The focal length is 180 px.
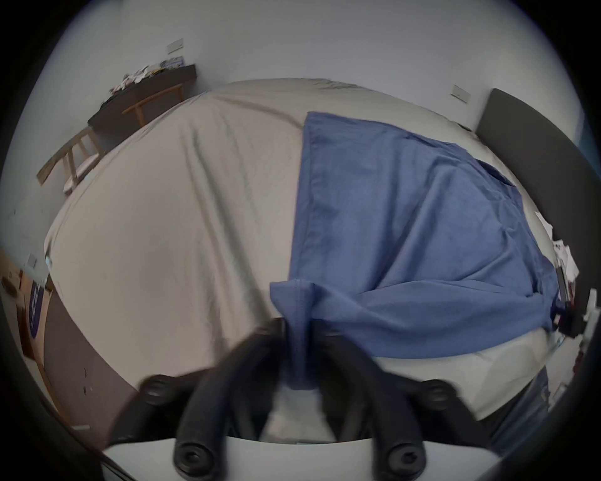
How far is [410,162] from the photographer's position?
0.831 ft

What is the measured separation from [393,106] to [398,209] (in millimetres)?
759

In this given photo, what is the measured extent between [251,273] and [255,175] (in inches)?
5.17

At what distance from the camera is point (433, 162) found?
0.259 m

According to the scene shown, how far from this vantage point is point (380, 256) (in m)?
0.163

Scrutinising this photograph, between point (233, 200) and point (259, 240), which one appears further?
point (233, 200)

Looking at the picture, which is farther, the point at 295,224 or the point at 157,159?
the point at 157,159

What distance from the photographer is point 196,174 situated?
21.0 centimetres

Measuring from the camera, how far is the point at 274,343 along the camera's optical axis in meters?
0.076

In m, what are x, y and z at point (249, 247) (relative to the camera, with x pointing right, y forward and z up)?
(-0.046, 0.154, -0.005)

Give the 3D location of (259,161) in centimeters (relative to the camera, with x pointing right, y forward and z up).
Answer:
(-5.7, 23.0, 11.3)

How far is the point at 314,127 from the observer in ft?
0.957

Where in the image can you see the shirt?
(407, 233)

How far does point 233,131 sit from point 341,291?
349 mm

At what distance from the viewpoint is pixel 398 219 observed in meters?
0.184

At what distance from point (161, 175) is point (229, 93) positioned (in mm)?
692

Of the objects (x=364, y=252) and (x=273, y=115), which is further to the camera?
(x=273, y=115)

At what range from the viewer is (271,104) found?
421 millimetres
